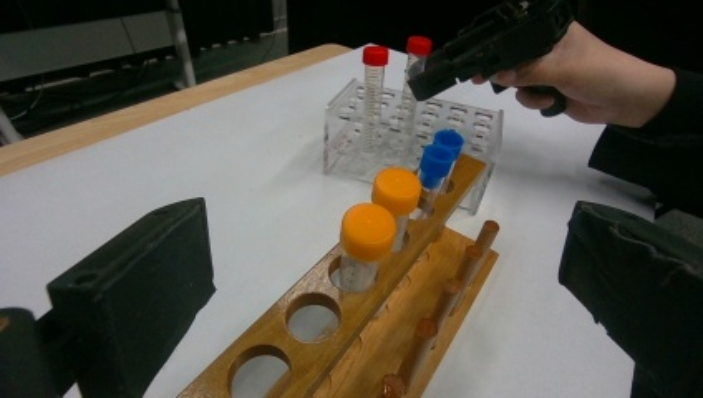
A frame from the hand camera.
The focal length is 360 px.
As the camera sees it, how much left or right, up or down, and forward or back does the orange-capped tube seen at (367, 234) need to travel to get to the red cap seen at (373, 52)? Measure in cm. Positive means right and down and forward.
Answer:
(+1.2, -12.9, +15.3)
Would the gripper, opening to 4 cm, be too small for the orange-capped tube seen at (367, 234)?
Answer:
nope
